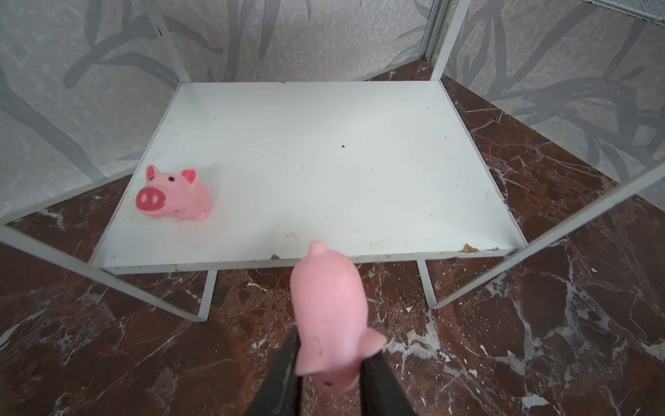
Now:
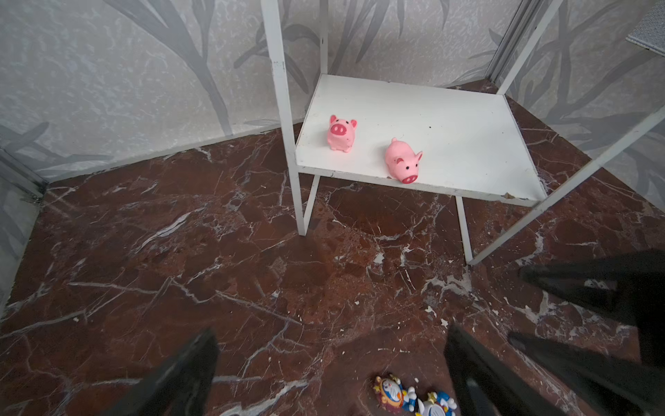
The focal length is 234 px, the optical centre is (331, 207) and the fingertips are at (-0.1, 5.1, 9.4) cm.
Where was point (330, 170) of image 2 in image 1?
[167, 264]
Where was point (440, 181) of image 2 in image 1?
[361, 245]
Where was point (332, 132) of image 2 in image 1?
[138, 206]
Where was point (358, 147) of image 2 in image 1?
[227, 205]
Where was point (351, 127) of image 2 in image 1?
[183, 185]
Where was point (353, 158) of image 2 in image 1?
[218, 227]
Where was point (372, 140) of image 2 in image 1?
[251, 187]
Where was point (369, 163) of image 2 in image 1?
[245, 233]
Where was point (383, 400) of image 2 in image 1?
out of view
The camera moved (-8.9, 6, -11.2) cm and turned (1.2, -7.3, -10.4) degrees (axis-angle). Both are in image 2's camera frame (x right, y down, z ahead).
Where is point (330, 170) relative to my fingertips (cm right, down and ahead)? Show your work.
In image 1: (167, 264)
Lens distortion: small
With the camera's turn undone = (167, 264) rotated by (-1.2, 7.3, 10.4) degrees = (200, 239)
Disparity in x = 200 - 330 = -130 px
Pixels from centre = 200 - 331 = -131 px
Depth = (focal length * move right - pixels from centre * move ahead) / disparity = (234 * (-8.9) - (-131) * (-11.2)) / (-130) = (-2082.6 - 1467.2) / (-130) = -3549.8 / (-130) = 27.3 cm
Right of the camera ≈ -0.1 cm
Down from the camera ≈ -4.0 cm
From the fingertips = (right, down, depth) - fingertips = (-0.1, -4.0, 27.3) - (-0.1, 5.1, 9.4) = (0.0, -9.1, 17.9) cm
Between the fingers? no
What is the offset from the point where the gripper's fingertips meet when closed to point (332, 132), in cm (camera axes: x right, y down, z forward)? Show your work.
In image 1: (138, 206)
Lens distortion: small
With the camera's turn undone = (138, 206) rotated by (-1.2, 7.3, 10.4) degrees = (186, 182)
Disparity in x = 186 - 332 = -146 px
Pixels from centre = 186 - 331 = -145 px
Depth = (focal length * move right - pixels from centre * move ahead) / disparity = (234 * (-8.9) - (-145) * (-11.2)) / (-146) = (-2082.6 - 1624) / (-146) = -3706.6 / (-146) = 25.4 cm
Right of the camera ≈ 0.1 cm
Down from the camera ≈ -7.6 cm
From the fingertips = (right, down, depth) - fingertips = (0.1, -7.6, 25.4) - (-0.1, 5.1, 9.4) = (0.2, -12.7, 16.0) cm
Between the fingers? no
